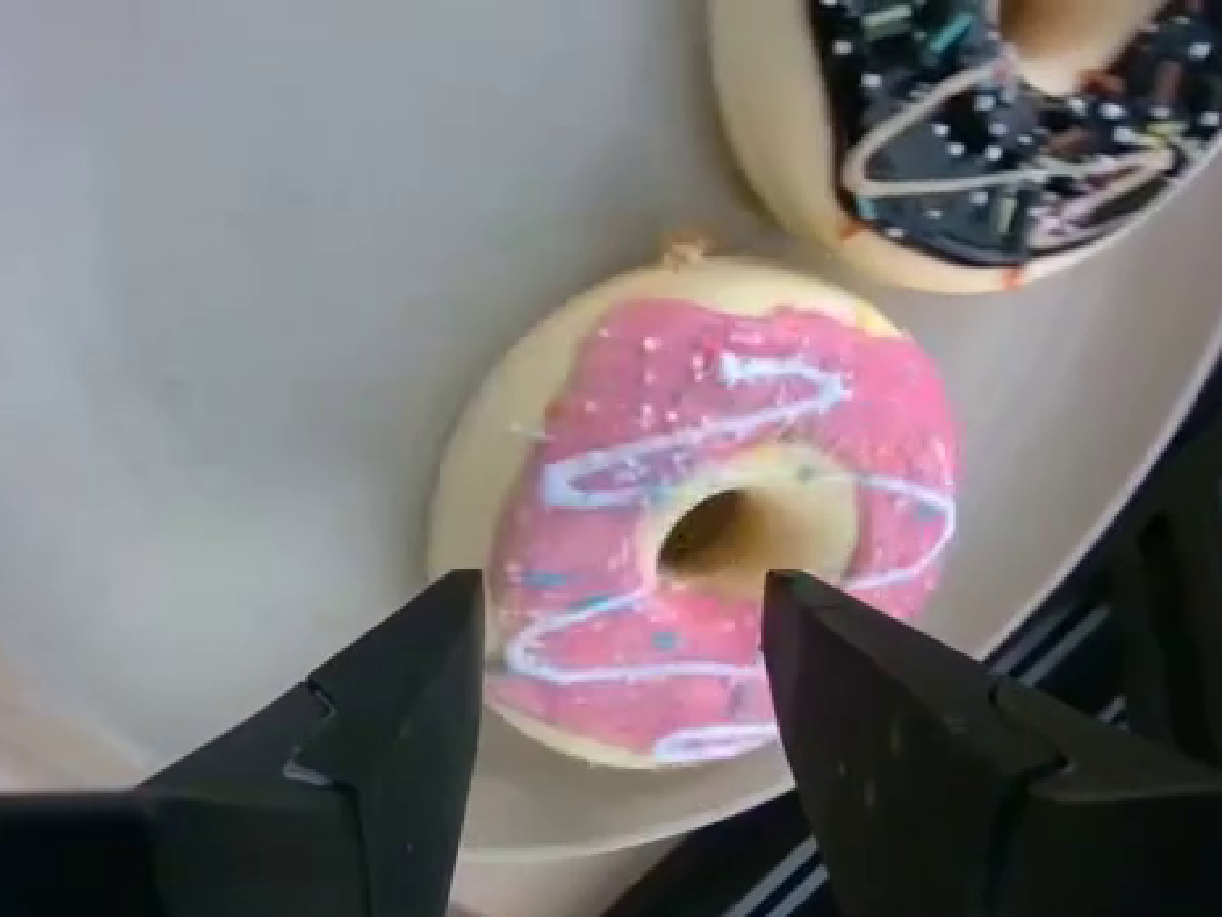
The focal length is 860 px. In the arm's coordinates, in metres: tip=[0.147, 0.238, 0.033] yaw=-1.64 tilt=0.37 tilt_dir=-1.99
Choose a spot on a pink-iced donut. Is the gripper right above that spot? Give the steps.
Pink-iced donut: at (725, 528)
Spot straight below the gripper: (610, 568)
Error right in the image ~ 0.024 m
Error up in the image ~ -0.005 m (measured parallel to the ground, though from here the point appears above the landing spot)
Image right, in the arm's axes = (cos(yaw), sin(yaw)) = (cos(-1.64), sin(-1.64)) = (-0.069, -0.998)
Image up, in the arm's axes = (-sin(yaw), cos(yaw)) = (0.998, -0.069)
Move = error right * image right + error up * image up = 0.024 * (-0.069, -0.998) + (-0.005) * (0.998, -0.069) = (-0.007, -0.024) m
Goal = tip + move = (0.147, 0.238) + (-0.007, -0.024) = (0.140, 0.214) m
Length of the move = sqrt((-0.007)**2 + (-0.024)**2) = 0.025 m
Lined up (within 0.02 m)? 0.025 >= 0.02, so no
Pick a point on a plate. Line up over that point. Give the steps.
Plate: at (119, 343)
Spot straight below the gripper: (610, 568)
Error right in the image ~ -0.056 m
Error up in the image ~ 0.033 m
Image right, in the arm's axes = (cos(yaw), sin(yaw)) = (cos(-1.64), sin(-1.64)) = (-0.069, -0.998)
Image up, in the arm's axes = (-sin(yaw), cos(yaw)) = (0.998, -0.069)
Move = error right * image right + error up * image up = -0.056 * (-0.069, -0.998) + 0.033 * (0.998, -0.069) = (0.037, 0.054) m
Goal = tip + move = (0.147, 0.238) + (0.037, 0.054) = (0.184, 0.292) m
Length of the move = sqrt(0.037**2 + 0.054**2) = 0.065 m
Lined up before the move (within 0.02 m)? 0.065 >= 0.02, so no
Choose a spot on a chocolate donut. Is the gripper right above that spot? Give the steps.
Chocolate donut: at (1041, 104)
Spot straight below the gripper: (610, 568)
Error right in the image ~ 0.058 m
Error up in the image ~ 0.058 m
Image right, in the arm's axes = (cos(yaw), sin(yaw)) = (cos(-1.64), sin(-1.64)) = (-0.069, -0.998)
Image up, in the arm's axes = (-sin(yaw), cos(yaw)) = (0.998, -0.069)
Move = error right * image right + error up * image up = 0.058 * (-0.069, -0.998) + 0.058 * (0.998, -0.069) = (0.054, -0.062) m
Goal = tip + move = (0.147, 0.238) + (0.054, -0.062) = (0.201, 0.176) m
Length of the move = sqrt(0.054**2 + (-0.062)**2) = 0.082 m
Lined up (within 0.02 m)? 0.082 >= 0.02, so no
